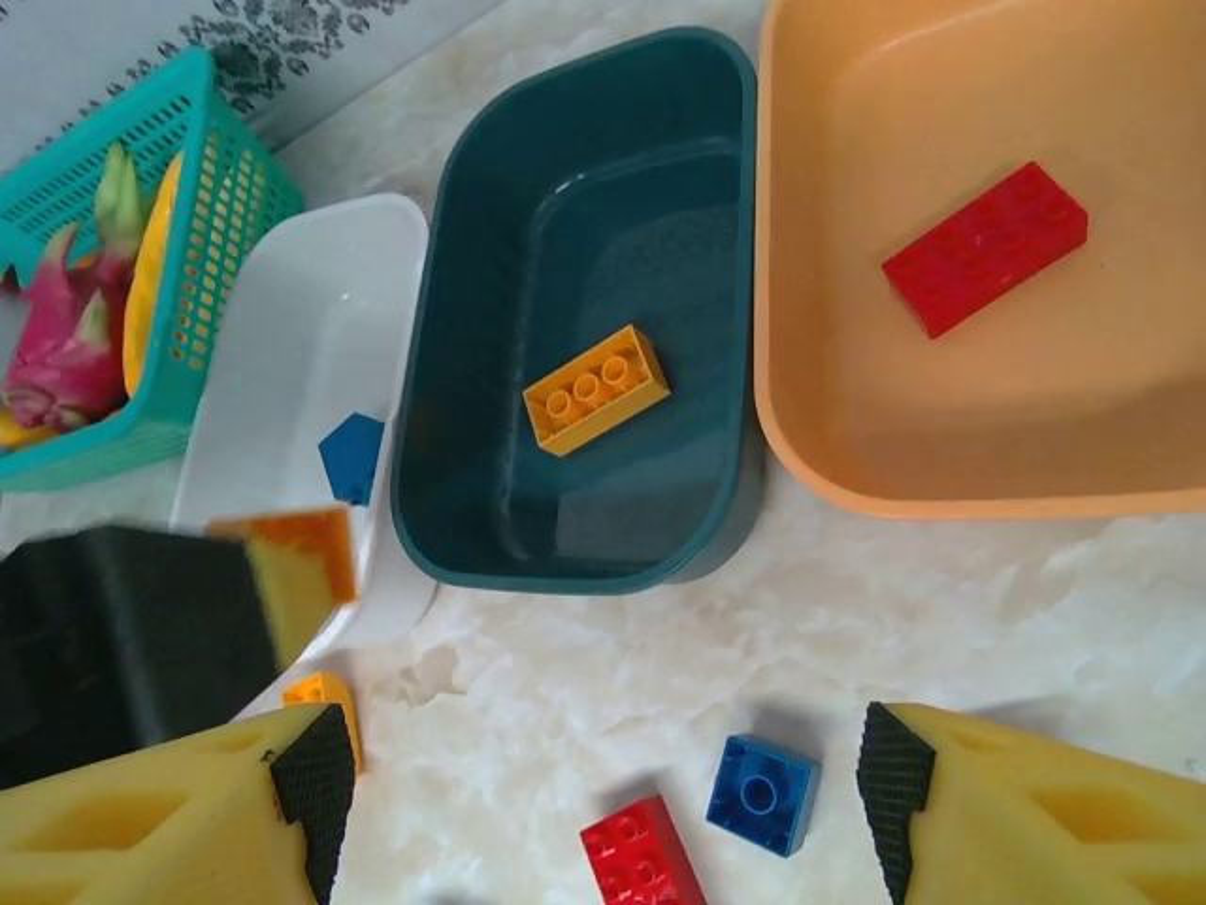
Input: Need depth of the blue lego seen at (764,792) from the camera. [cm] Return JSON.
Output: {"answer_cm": 27}
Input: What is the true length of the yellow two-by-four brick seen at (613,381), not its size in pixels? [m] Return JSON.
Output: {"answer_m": 0.07}
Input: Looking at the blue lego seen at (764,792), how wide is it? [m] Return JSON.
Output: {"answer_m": 0.03}
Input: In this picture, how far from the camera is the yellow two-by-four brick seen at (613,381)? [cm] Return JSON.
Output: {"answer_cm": 34}
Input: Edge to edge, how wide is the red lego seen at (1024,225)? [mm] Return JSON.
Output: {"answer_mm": 35}
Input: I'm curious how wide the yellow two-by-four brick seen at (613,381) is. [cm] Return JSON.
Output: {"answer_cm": 4}
